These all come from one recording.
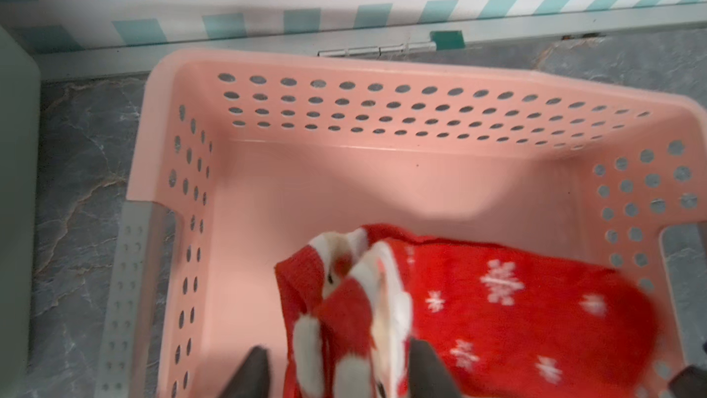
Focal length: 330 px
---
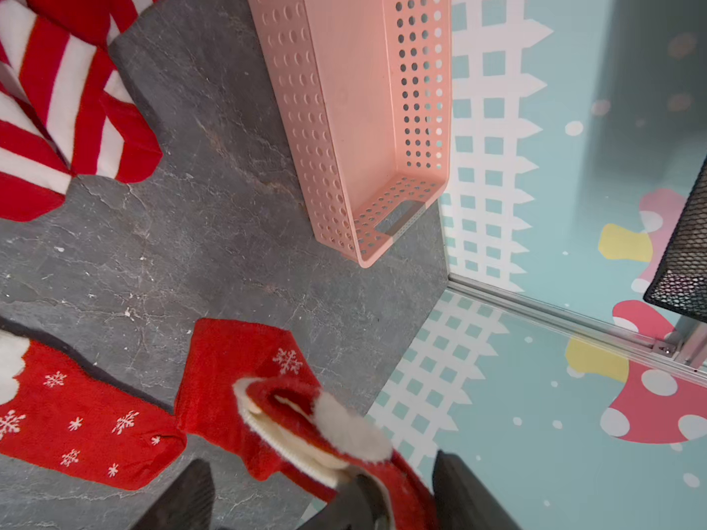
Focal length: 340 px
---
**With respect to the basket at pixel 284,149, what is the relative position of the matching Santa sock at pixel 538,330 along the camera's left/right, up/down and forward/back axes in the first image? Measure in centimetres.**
right: 16; down: 11; back: 2

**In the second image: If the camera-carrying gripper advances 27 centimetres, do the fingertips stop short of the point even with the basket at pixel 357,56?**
Yep

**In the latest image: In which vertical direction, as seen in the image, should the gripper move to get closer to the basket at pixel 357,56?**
up

